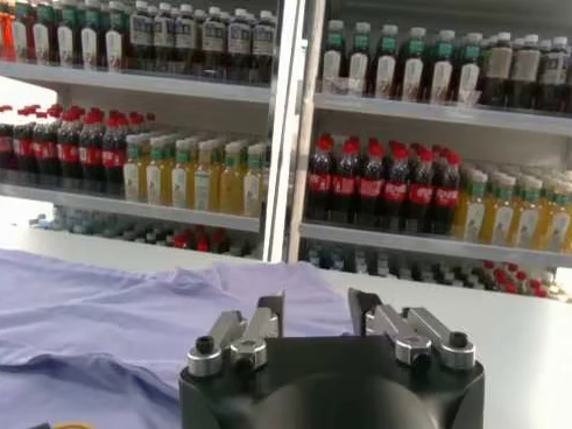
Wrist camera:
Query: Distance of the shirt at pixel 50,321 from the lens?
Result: Roughly 38.3 cm from the viewpoint.
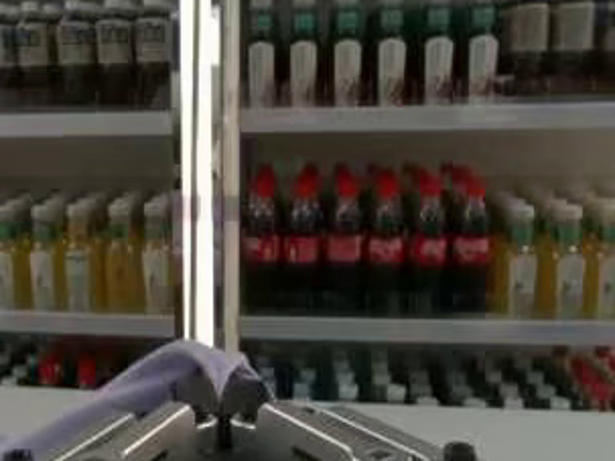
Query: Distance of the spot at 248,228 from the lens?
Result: Roughly 118.6 cm from the viewpoint.
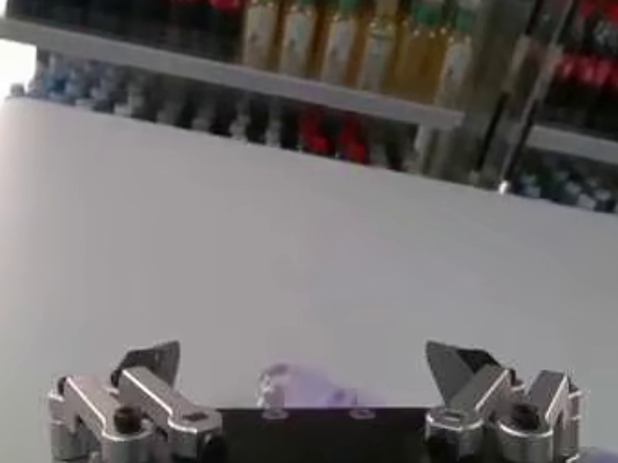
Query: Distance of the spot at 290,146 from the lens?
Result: Roughly 120.7 cm from the viewpoint.
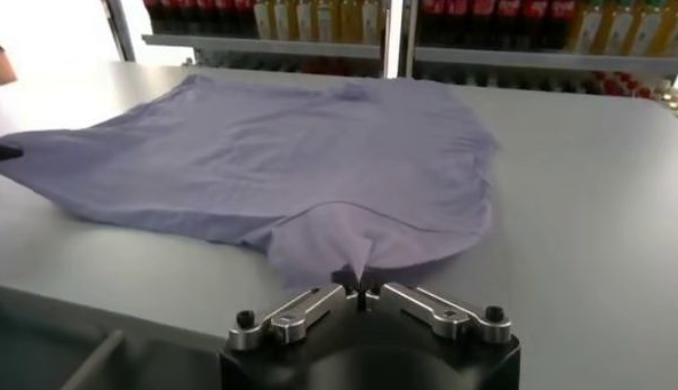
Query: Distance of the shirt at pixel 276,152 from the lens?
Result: Roughly 50.4 cm from the viewpoint.
